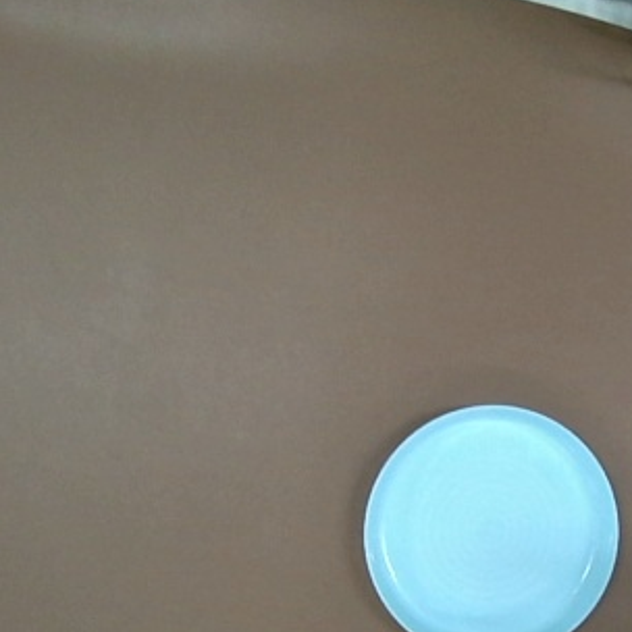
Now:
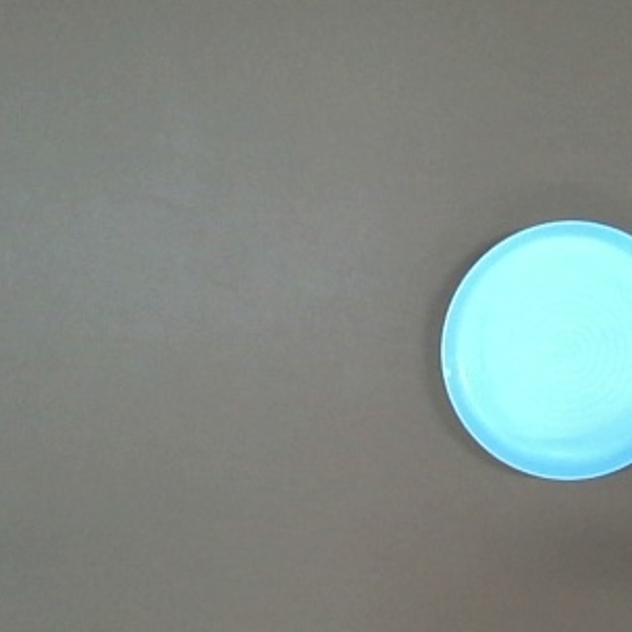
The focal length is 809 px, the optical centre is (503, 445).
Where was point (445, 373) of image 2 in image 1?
[366, 538]
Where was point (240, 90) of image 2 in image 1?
[199, 238]
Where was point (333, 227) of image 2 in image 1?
[272, 380]
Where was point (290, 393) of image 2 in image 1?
[201, 541]
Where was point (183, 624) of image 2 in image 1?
out of view
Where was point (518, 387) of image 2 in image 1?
[437, 560]
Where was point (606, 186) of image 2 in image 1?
[544, 375]
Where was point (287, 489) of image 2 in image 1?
out of view
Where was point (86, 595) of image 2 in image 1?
out of view
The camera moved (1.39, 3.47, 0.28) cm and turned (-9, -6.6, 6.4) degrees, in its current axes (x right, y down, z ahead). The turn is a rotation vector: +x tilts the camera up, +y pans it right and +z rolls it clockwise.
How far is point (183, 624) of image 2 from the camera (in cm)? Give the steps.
Same point in image 1: out of view, so can't triangulate
Estimated depth ≈ 61.5 cm
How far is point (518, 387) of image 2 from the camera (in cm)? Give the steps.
Same point in image 1: (437, 560)
Lens distortion: small
With the camera's turn undone = (437, 560) rotated by (9, 6.6, -6.4) degrees = (537, 434)
Shift in y = 434 - 387 = 47 px
Pixels from centre = 434 - 445 = -11 px
Depth = (focal length × move down - pixels from centre × move ahead) / shift = (809 × 3.47 - (-11) × 0.28) / 47 = (2807.23 - (-3.08)) / 47 = 2810.31 / 47 = 59.8 cm
